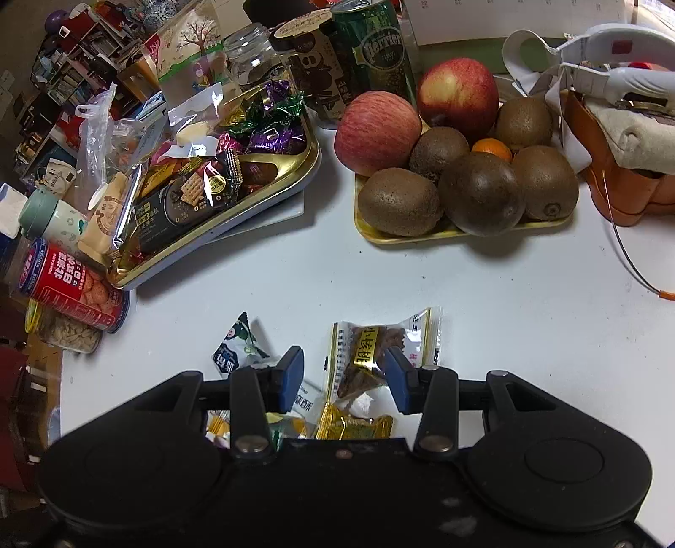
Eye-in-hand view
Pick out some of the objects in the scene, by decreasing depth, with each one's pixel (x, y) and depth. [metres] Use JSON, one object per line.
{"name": "purple wrapped candy", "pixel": [275, 92], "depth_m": 0.303}
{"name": "purple wrapped candy", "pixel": [271, 140], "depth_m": 0.270}
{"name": "black biscuit packet", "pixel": [168, 213], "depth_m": 0.268}
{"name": "gold snack tray", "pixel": [294, 172], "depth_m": 0.258}
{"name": "yellow fruit tray", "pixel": [444, 229], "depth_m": 0.233}
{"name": "brown kiwi fruit", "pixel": [438, 147], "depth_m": 0.222}
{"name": "red apple", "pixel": [379, 130], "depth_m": 0.222}
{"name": "brown kiwi fruit", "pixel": [397, 201], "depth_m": 0.214}
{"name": "small orange fruit", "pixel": [494, 146], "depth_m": 0.214}
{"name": "brown kiwi fruit", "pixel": [522, 122], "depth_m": 0.212}
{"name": "red apple", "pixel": [461, 94], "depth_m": 0.210}
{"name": "green Perrier can", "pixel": [369, 30], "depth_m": 0.208}
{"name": "clear snack packet", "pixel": [356, 351], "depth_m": 0.201}
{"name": "gold wrapped candy", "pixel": [335, 423], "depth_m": 0.197}
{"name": "brown kiwi fruit", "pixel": [549, 184], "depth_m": 0.181}
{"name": "brown kiwi fruit", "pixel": [481, 193], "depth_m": 0.178}

